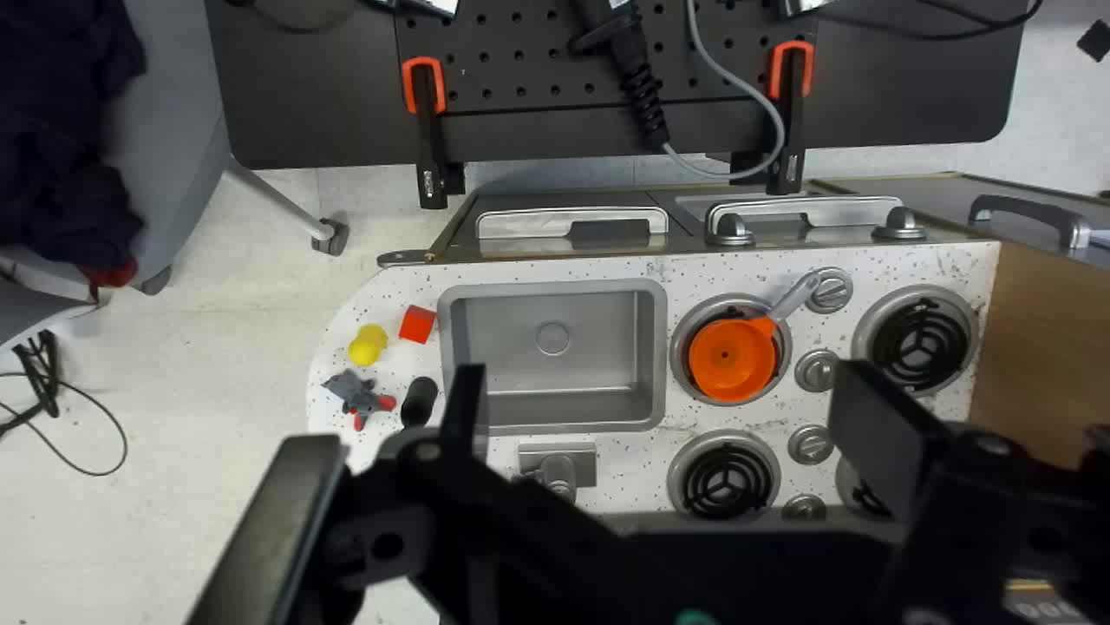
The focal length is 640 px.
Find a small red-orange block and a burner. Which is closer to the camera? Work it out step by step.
Small red-orange block: pixel (418, 319), depth ~ 66.1 cm
Burner: pixel (722, 478), depth ~ 74.9 cm
Compare the depths: 66.1 < 74.9
Closer: small red-orange block
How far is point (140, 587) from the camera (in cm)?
154.6
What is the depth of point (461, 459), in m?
0.112
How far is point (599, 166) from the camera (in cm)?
119.3
